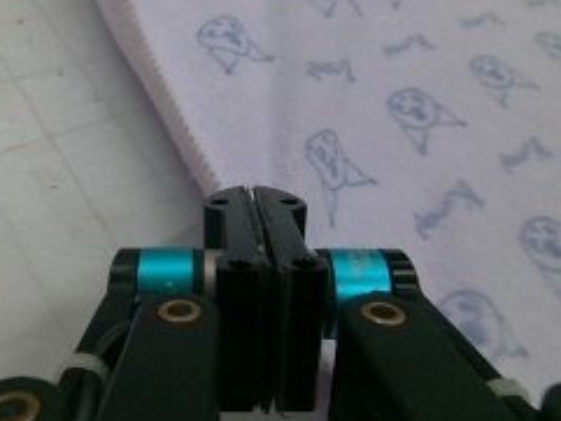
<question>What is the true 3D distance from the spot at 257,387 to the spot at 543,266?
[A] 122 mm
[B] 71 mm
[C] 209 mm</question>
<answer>A</answer>
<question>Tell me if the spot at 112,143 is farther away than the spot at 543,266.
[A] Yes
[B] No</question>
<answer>B</answer>
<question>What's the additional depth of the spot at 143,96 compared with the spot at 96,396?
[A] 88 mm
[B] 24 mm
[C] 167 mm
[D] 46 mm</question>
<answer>A</answer>
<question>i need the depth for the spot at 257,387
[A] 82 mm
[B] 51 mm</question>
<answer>A</answer>
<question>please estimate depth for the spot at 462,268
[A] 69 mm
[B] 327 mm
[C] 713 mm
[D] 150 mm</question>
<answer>D</answer>
